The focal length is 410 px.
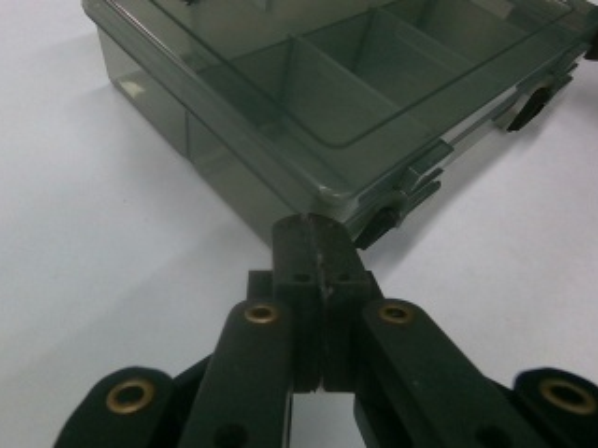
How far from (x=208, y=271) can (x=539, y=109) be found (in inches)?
7.01

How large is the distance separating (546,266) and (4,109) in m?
0.22

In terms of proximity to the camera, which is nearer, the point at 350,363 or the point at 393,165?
the point at 350,363

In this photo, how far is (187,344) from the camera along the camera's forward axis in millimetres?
117

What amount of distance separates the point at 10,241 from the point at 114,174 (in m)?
0.04

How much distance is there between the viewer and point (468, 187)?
18.3cm

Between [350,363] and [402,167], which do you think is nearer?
[350,363]

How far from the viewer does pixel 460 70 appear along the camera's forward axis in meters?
0.16

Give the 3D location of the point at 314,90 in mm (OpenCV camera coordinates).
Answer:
(5, -42, 128)

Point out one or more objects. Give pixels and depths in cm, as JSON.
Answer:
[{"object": "lid", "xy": [355, 84], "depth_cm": 13.4}, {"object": "box", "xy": [464, 94], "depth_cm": 14.1}]

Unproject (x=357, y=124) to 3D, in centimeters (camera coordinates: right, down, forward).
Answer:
(1.7, -2.9, 12.1)

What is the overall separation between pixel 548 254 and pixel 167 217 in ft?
0.49

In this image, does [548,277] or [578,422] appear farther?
[548,277]

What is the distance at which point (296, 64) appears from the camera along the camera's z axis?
0.448ft

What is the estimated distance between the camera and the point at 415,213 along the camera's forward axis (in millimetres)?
167

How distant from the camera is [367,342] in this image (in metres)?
0.07

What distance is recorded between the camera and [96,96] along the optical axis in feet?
0.55

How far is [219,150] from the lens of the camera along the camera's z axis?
0.13 m
